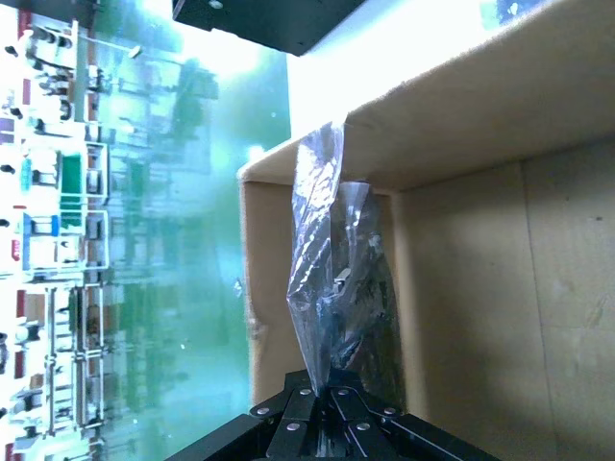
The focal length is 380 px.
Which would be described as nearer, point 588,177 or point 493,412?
point 588,177

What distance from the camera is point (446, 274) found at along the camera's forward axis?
1.022 feet

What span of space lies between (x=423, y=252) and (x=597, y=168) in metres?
0.138

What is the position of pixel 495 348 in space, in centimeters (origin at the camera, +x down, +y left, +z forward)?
(8.9, -14.1, 27.8)

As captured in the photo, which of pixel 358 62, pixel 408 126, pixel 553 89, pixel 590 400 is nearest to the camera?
pixel 553 89

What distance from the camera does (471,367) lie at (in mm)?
293

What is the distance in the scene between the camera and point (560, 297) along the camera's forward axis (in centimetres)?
24.5

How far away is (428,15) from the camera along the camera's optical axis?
0.327 metres

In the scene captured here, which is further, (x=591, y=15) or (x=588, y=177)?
(x=588, y=177)

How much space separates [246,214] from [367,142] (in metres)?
0.101

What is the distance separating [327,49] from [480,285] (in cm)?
31.9

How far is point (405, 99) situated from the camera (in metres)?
0.161

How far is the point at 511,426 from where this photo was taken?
268 millimetres

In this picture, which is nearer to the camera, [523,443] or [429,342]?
[523,443]

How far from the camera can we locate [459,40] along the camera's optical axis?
0.299 metres

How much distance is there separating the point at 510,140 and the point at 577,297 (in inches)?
4.33

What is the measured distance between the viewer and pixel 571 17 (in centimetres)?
11.4

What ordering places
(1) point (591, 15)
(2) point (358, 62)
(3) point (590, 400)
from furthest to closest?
(2) point (358, 62), (3) point (590, 400), (1) point (591, 15)

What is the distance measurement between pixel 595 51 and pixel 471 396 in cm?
25.3

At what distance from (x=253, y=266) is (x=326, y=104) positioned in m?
0.258

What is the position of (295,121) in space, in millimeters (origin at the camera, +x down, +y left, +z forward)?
(-142, 13, 499)

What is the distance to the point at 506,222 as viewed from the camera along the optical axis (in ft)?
0.893

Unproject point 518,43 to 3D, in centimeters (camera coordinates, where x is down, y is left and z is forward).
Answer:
(-6.2, -7.2, 12.5)
